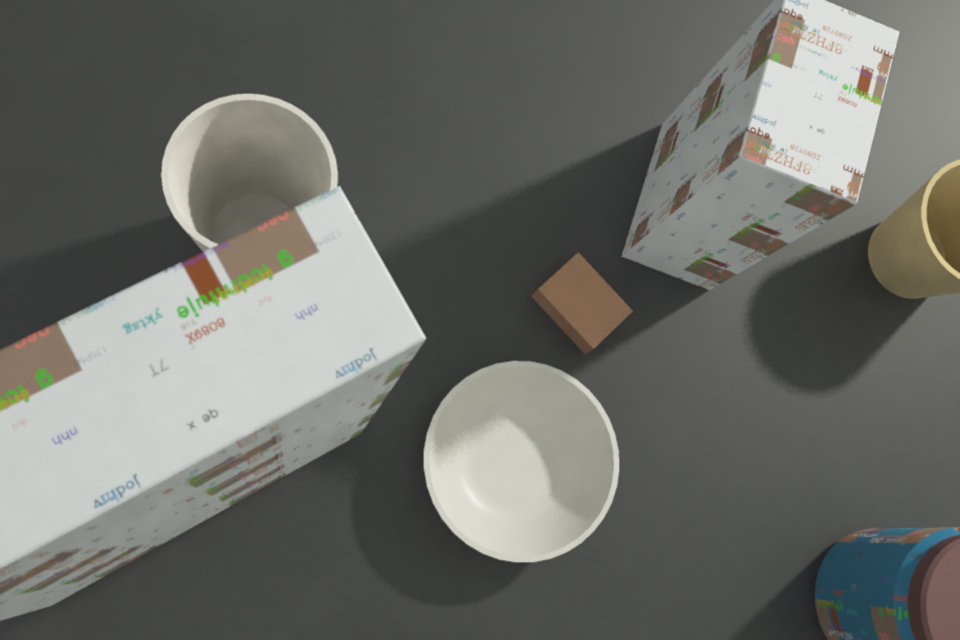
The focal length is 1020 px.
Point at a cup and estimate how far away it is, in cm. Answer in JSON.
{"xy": [243, 166], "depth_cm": 55.9}
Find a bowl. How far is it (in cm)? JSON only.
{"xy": [521, 461], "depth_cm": 59.1}
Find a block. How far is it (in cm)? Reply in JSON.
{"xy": [582, 303], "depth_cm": 60.3}
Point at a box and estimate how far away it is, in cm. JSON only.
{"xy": [190, 395], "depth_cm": 28.6}
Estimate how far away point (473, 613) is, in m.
0.57
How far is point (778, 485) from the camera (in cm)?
62.1
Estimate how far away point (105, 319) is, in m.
0.29
